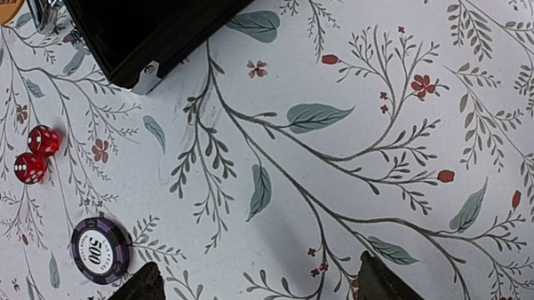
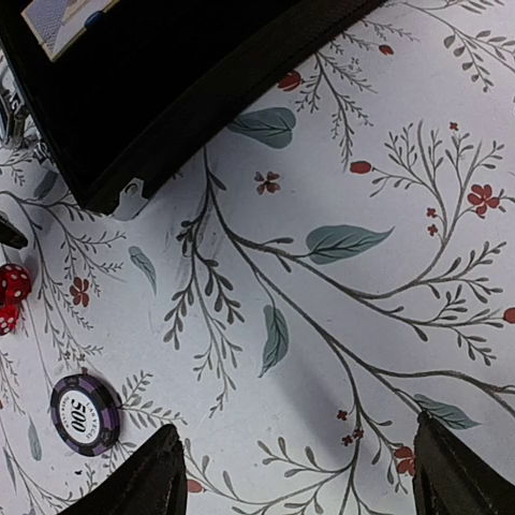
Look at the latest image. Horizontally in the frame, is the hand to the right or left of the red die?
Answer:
right
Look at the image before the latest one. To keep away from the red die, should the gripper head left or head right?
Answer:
right
